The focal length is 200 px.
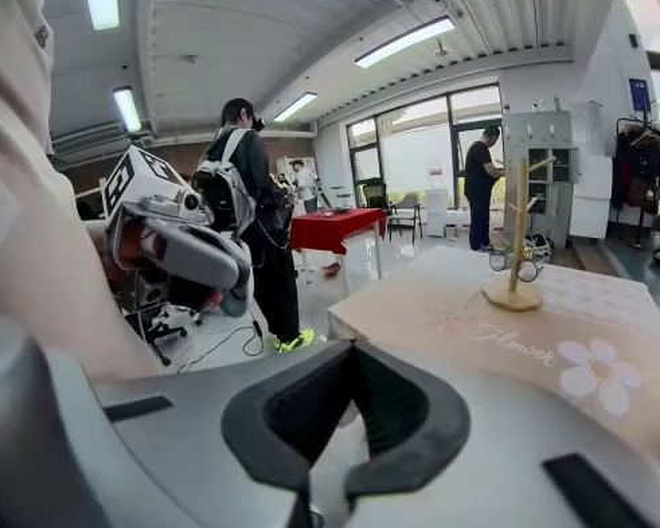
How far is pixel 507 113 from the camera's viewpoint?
5.286 ft

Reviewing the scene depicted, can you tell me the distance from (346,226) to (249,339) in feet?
4.13

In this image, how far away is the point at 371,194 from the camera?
426.5 cm

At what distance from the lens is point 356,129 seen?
428.7 centimetres

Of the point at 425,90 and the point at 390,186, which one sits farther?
the point at 390,186

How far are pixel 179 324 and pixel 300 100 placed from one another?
3480 mm

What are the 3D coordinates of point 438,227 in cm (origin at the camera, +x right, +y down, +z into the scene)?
(187.2, -61.1, 316.6)

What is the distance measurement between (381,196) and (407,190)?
23.56 inches

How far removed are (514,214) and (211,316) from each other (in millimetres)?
3905

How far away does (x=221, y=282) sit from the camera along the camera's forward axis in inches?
6.05

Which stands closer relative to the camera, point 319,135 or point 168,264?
point 168,264

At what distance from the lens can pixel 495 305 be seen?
1.287ft

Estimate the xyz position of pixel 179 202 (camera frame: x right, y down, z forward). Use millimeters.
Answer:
(-166, -63, 195)

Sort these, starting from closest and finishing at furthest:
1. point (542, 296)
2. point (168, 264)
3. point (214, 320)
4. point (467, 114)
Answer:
1. point (168, 264)
2. point (542, 296)
3. point (214, 320)
4. point (467, 114)

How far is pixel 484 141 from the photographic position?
161.0 cm

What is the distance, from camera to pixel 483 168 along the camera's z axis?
1.68m

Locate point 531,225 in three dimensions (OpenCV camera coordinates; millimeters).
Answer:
(2641, -463, 1897)

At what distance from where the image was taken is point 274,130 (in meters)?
4.21

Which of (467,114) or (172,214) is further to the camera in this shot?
(467,114)

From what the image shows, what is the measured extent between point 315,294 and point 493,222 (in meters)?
2.87

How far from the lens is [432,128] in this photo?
303.7 cm

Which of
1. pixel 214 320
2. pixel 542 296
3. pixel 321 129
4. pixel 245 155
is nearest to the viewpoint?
pixel 542 296

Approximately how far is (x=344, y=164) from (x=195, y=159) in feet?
11.09
